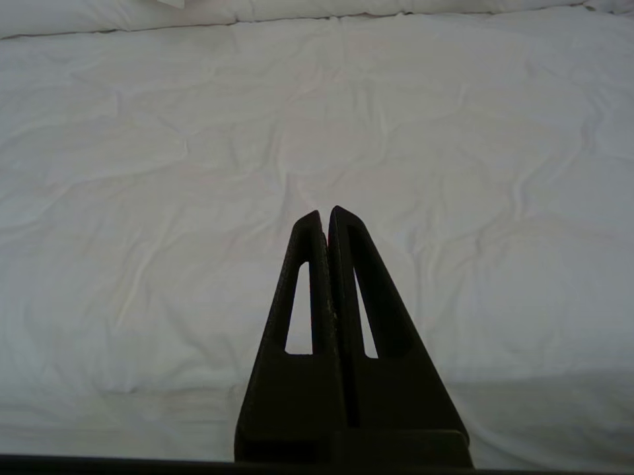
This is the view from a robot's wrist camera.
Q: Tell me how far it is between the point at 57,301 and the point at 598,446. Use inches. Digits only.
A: 22.6
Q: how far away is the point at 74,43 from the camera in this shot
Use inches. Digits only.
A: 38.0
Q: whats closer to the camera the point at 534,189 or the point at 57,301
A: point at 57,301
